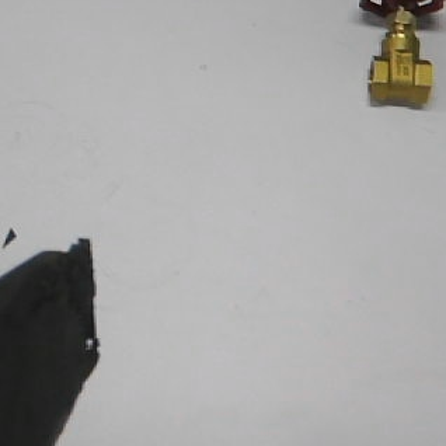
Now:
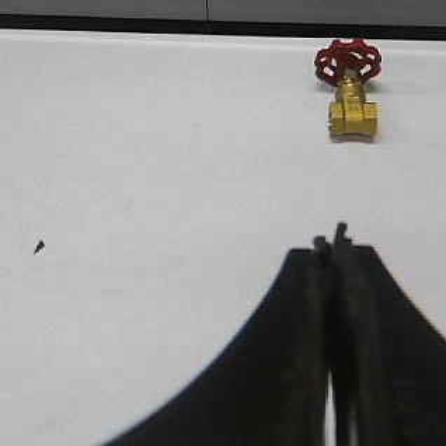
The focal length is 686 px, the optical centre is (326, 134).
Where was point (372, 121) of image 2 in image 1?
[424, 89]
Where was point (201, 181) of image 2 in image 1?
[206, 155]
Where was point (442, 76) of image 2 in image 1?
out of view
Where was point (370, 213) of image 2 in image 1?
[407, 220]
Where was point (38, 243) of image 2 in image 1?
[8, 232]
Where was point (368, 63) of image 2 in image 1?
out of view
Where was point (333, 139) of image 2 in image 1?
[372, 102]
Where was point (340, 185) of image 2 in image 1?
[374, 174]
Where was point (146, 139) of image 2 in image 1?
[142, 85]
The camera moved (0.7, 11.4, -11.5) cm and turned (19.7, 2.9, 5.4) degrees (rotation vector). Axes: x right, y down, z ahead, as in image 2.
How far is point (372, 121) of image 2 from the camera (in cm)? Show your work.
Same point in image 1: (424, 89)
Lens distortion: small
Without the rotation = (424, 89) rotated by (-19.7, -2.9, -5.4) degrees = (398, 321)
Disparity in y = 321 − 121 = 200 px
Pixels from centre = 321 − 134 = 187 px
Depth = (focal length × move down − pixels from centre × move ahead) ÷ disparity = (686 × 11.4 − 187 × (-11.5)) ÷ 200 = (7820.4 − (-2150.5)) ÷ 200 = 9970.9 ÷ 200 = 49.9 cm
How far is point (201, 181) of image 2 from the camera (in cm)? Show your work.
Same point in image 1: (206, 155)
Lens distortion: small
Without the rotation = (206, 155) rotated by (-19.7, -2.9, -5.4) degrees = (173, 419)
Disparity in y = 419 − 181 = 238 px
Pixels from centre = 419 − 134 = 285 px
Depth = (focal length × move down − pixels from centre × move ahead) ÷ disparity = (686 × 11.4 − 285 × (-11.5)) ÷ 238 = (7820.4 − (-3277.5)) ÷ 238 = 11097.9 ÷ 238 = 46.6 cm
